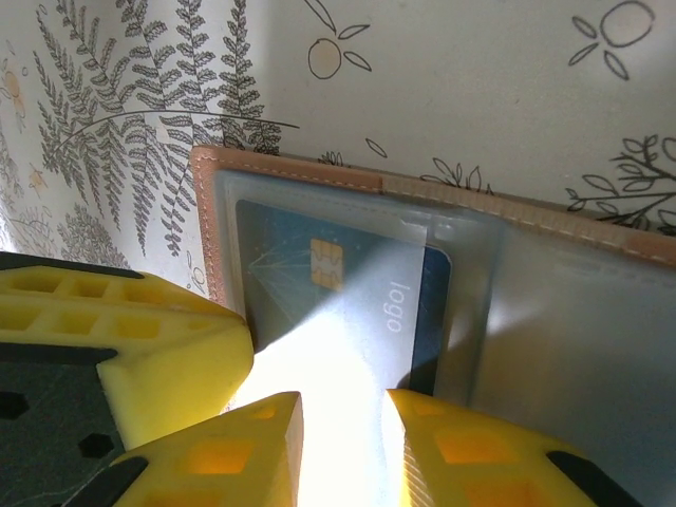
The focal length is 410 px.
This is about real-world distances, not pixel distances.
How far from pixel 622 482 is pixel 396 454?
0.132 feet

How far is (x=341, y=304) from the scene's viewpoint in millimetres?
93

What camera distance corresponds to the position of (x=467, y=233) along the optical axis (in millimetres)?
74

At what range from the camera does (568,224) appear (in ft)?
0.217

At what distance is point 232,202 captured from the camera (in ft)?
0.340

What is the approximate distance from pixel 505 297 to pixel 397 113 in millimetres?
40

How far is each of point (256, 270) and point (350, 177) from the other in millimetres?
36

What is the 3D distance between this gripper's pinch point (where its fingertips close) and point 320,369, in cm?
1.6

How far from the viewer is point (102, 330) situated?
90 mm

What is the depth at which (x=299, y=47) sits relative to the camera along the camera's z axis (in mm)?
88

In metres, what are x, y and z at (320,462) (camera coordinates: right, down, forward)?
(-0.006, 0.062, 0.122)

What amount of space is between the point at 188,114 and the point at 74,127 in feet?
0.256

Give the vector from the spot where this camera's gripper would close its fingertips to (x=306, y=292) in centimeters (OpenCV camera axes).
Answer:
(-0.9, -2.6, 0.5)

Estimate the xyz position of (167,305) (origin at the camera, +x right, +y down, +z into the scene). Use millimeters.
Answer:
(-47, 14, 111)

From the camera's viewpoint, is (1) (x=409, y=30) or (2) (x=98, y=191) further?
(2) (x=98, y=191)

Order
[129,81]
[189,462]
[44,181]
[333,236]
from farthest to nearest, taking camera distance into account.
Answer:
1. [44,181]
2. [129,81]
3. [333,236]
4. [189,462]

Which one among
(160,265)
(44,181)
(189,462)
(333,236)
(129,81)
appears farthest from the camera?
(44,181)

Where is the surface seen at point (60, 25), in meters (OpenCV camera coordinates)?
(-0.099, -0.080, 0.144)

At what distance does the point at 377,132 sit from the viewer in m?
0.083

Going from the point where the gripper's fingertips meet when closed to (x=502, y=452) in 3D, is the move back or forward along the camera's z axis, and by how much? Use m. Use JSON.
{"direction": "back", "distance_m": 0.028}

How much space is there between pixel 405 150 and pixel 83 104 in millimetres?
134

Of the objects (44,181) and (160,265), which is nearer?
(160,265)

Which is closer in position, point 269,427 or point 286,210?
point 269,427

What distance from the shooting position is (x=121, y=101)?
13.6cm

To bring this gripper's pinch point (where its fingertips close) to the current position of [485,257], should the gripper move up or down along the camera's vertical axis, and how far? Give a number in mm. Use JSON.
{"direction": "up", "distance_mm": 35}

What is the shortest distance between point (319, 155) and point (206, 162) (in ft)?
0.134

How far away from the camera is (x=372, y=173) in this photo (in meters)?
0.086
